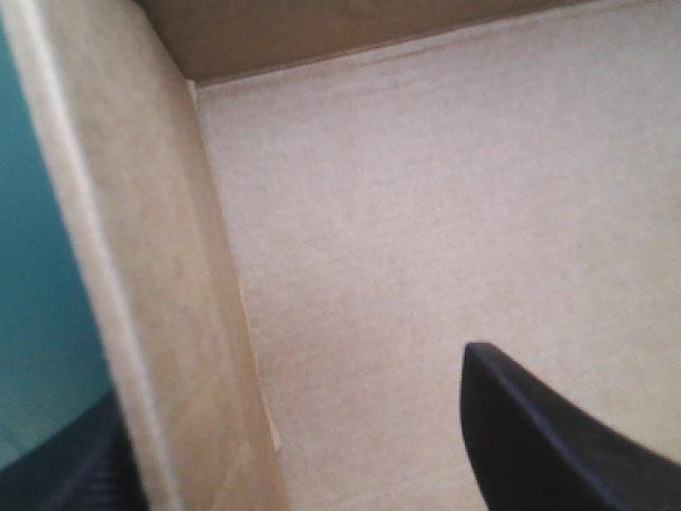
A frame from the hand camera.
For the next grasp on the box at (379, 185), shift left or shift right?
A) right B) left
A) right

Approach-axis distance from fingertips to the box at (379, 185), please.
A) 142 mm B) 90 mm
B) 90 mm

Find the gripper-frame vertical offset from the pointing axis to the box at (379, 185).
A) up: 21 mm B) down: 21 mm
A) up: 21 mm

